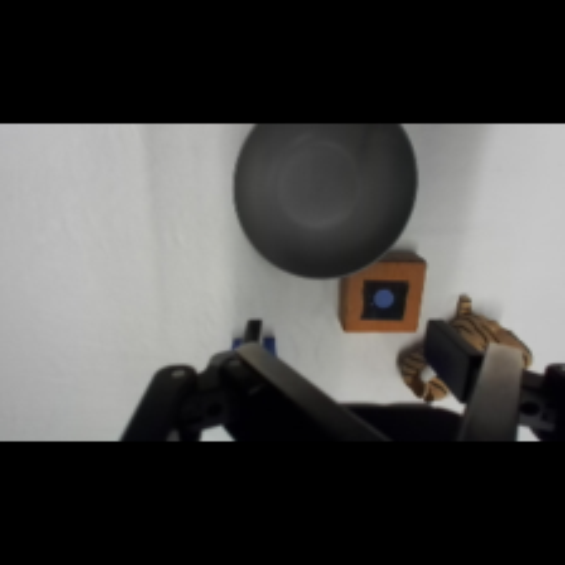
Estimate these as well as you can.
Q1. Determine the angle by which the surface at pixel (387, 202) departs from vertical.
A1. 30°

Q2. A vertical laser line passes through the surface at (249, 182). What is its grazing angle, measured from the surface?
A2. 31°

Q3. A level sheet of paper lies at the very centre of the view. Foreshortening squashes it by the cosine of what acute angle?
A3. 17°

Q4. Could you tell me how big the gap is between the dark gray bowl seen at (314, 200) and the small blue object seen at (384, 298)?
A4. 4 cm

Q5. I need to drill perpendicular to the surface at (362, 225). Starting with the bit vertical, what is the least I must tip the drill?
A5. 49°

